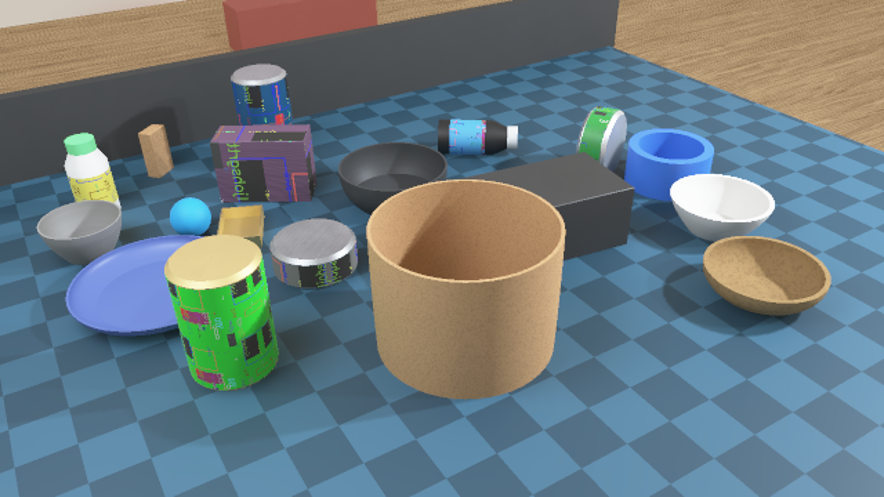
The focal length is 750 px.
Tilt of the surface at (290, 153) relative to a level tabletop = 90°
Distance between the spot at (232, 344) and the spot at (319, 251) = 163 mm
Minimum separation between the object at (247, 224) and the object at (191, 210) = 9 mm
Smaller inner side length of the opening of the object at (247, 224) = 42 mm
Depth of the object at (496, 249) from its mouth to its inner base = 113 mm
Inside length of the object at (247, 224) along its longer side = 65 mm
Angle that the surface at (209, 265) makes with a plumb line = 90°
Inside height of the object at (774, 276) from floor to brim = 29 mm
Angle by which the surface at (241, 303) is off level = 90°
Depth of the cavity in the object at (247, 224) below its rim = 13 mm
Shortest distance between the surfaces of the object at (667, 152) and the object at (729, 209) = 10 mm
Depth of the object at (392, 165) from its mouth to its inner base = 36 mm
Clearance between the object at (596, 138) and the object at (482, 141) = 90 mm
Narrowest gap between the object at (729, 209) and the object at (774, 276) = 16 mm
